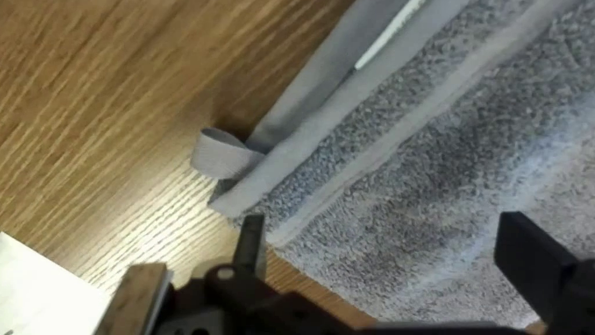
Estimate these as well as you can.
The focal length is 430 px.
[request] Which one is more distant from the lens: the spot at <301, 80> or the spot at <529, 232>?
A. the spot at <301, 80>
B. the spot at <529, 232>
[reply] A. the spot at <301, 80>
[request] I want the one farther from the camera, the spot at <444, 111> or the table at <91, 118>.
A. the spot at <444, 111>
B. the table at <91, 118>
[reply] B. the table at <91, 118>
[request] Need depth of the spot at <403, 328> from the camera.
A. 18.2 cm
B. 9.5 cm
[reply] B. 9.5 cm
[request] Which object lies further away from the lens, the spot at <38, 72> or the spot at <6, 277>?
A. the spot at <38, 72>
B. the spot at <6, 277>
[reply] B. the spot at <6, 277>
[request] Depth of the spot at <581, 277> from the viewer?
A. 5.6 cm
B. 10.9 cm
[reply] B. 10.9 cm
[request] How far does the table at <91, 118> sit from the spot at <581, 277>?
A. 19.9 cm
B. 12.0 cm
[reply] A. 19.9 cm
